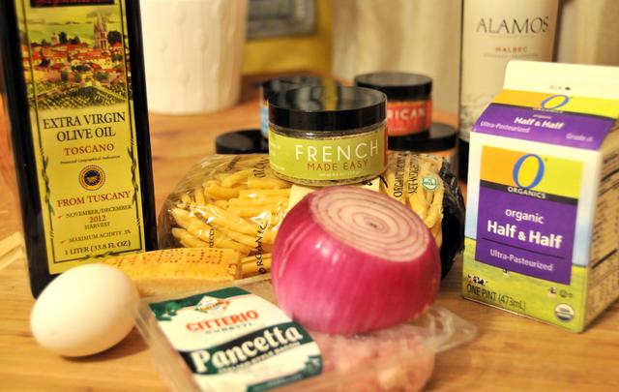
- camera-to-spice jar at [328, 135] distance: 69.1 cm.
- camera-to-green jar label at [329, 156] distance: 69.4 cm.
- camera-to-clear plastic wrap at [266, 201] distance: 70.7 cm.
- camera-to-black jar lid at [327, 108] distance: 69.7 cm.
- camera-to-red onion distance: 60.5 cm.
- camera-to-white egg distance: 61.8 cm.
